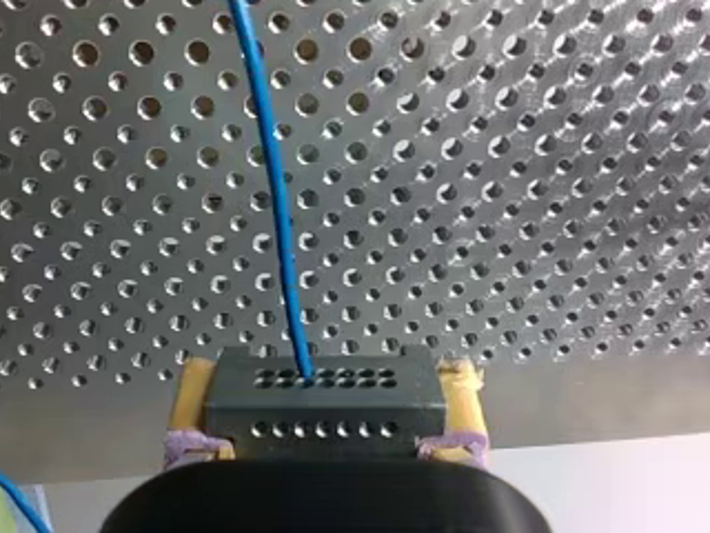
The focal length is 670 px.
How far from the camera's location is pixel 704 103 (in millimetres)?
289

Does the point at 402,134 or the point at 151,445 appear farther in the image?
the point at 151,445

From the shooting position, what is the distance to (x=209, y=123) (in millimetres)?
258

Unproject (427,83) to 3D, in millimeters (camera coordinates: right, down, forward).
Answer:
(28, -71, 264)

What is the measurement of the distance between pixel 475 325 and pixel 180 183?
0.16m

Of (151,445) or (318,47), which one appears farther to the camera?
(151,445)

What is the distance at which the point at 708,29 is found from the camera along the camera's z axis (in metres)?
0.27

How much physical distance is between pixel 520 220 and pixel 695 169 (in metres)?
0.08

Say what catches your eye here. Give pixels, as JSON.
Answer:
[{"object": "blue cable", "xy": [276, 200]}, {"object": "dark connector block", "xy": [325, 414]}]

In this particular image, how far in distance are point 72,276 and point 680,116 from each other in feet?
0.87

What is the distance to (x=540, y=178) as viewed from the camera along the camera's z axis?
11.56 inches

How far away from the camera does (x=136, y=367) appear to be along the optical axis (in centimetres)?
30.8

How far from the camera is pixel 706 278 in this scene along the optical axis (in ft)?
1.10

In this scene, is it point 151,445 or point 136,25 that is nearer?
point 136,25

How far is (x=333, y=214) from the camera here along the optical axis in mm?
288

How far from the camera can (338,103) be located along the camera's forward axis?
0.859 feet

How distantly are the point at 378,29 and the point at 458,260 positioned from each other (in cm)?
11.0

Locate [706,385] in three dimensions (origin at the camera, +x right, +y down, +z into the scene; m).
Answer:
(0.190, 0.065, 0.373)
